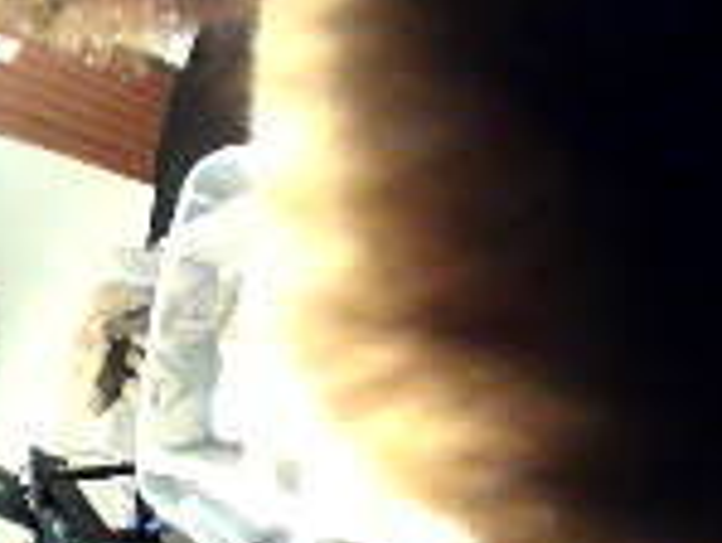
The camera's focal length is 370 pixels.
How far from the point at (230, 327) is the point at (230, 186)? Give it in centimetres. 20.2 cm
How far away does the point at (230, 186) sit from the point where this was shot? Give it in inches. 19.3 in
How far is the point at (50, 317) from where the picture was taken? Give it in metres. 1.866 m
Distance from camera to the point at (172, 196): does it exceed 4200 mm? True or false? False
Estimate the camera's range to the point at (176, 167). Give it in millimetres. 2616 mm
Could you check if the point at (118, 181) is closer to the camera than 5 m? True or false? True
